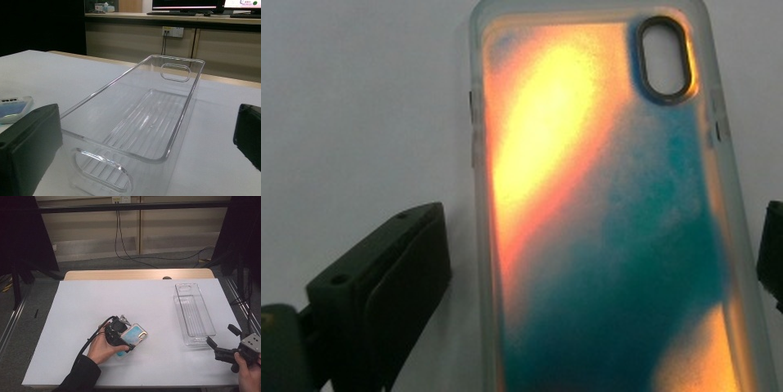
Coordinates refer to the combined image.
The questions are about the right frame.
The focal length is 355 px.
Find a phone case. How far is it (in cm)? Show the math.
Position in the image: (605, 245)
Edges: (477, 203), (739, 190)
Size in the image = sqrt((739 - 477)^2 + (203 - 190)^2) = 262 px
Actual size: about 8.1 cm
Distance = focal length * actual size / size in the image = 355 * 8.1 / 262 = 11.0 cm
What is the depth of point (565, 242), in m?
0.103
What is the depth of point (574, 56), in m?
0.114
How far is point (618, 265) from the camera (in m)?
0.103
